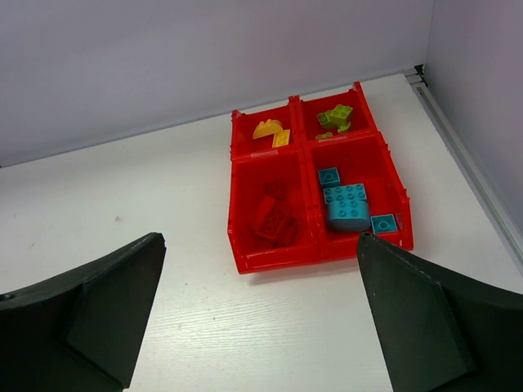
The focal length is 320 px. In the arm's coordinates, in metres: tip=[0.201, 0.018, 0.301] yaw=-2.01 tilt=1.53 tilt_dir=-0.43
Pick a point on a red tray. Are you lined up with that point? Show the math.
Red tray: at (282, 173)
Where the gripper would land if lowered straight down: (325, 367)
Offset right in the image ~ -0.035 m
Offset up in the image ~ 0.285 m
Image right, in the arm's axes = (cos(yaw), sin(yaw)) = (cos(-2.01), sin(-2.01)) = (-0.425, -0.905)
Image up, in the arm's axes = (-sin(yaw), cos(yaw)) = (0.905, -0.425)
Move = offset right * image right + offset up * image up = -0.035 * (-0.425, -0.905) + 0.285 * (0.905, -0.425) = (0.273, -0.089) m
Target = tip + move = (0.201, 0.018) + (0.273, -0.089) = (0.474, -0.071) m
Distance to move = sqrt(0.273**2 + (-0.089)**2) = 0.287 m
Lined up (within 0.02 m)? 0.287 >= 0.02, so no
